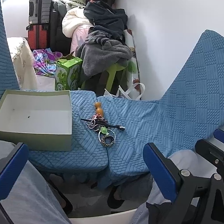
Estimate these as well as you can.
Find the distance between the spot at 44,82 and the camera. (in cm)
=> 117.0 cm
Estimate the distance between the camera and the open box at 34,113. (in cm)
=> 45.7 cm
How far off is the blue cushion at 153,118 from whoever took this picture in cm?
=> 65.1 cm
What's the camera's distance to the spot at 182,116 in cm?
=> 58.6 cm
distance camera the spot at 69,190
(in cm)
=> 65.6 cm
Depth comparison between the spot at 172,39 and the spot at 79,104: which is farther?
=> the spot at 172,39
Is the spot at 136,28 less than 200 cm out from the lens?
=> yes
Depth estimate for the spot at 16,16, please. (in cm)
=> 131.9 cm
